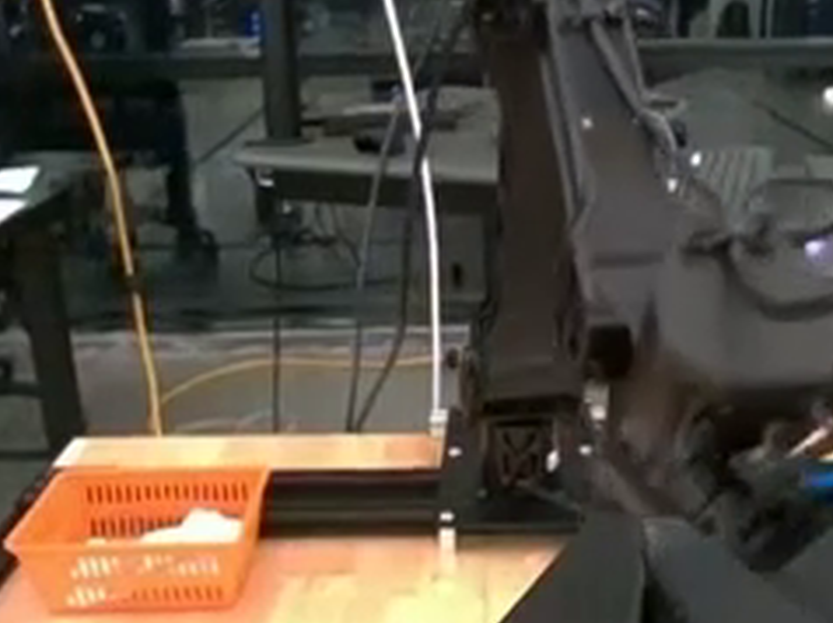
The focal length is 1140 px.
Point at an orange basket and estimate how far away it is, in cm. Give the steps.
Location: (99, 572)
Opposite edges: (8, 542), (257, 538)
Size in pixels = sqrt((257 - 8)^2 + (542 - 538)^2) = 249 px
Real size: about 16.3 cm
Depth = focal length * real size / size in pixels = 1140 * 16.3 / 249 = 74.6 cm
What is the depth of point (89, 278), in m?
3.13
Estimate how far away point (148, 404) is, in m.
2.80
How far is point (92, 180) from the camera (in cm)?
235.8
